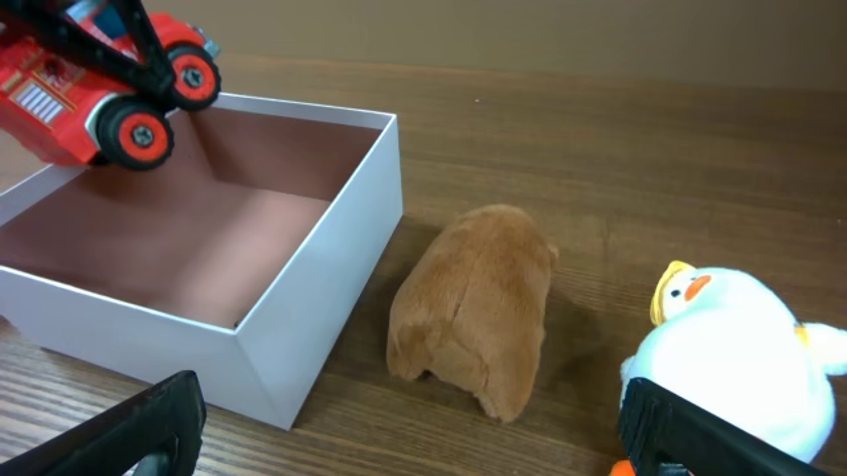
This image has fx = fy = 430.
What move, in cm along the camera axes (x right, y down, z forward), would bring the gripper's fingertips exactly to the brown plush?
[2.2, 0.7, 10.1]
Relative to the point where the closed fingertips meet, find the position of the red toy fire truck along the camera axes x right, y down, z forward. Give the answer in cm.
[-13.4, -10.9, 8.8]
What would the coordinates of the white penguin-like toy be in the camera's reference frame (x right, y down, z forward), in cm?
[13.0, 5.0, 17.0]
